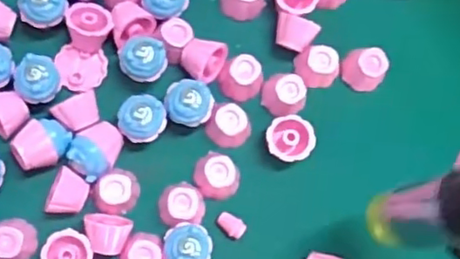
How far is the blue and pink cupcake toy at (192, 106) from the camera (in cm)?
27.7
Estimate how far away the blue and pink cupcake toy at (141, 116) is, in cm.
27.5
